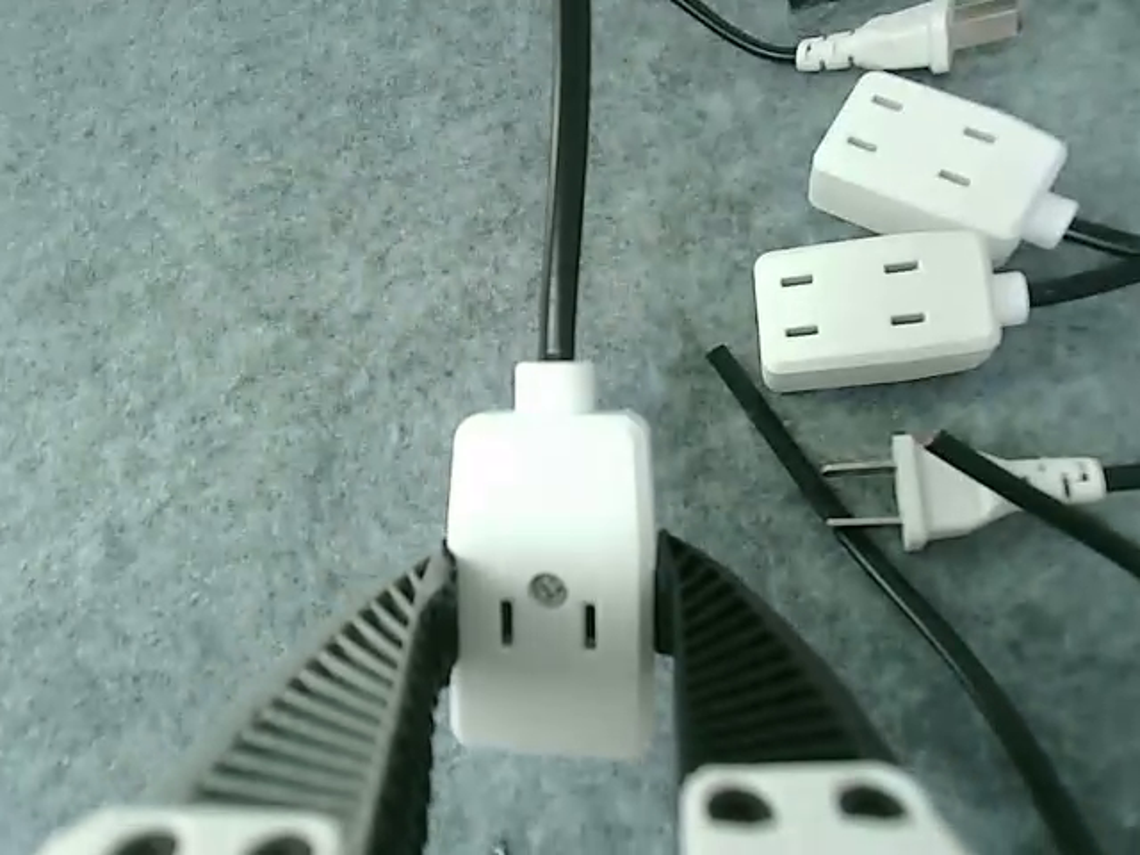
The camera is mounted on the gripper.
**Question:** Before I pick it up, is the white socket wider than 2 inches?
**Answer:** no

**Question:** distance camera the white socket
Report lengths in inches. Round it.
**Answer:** Looks like 5 inches.

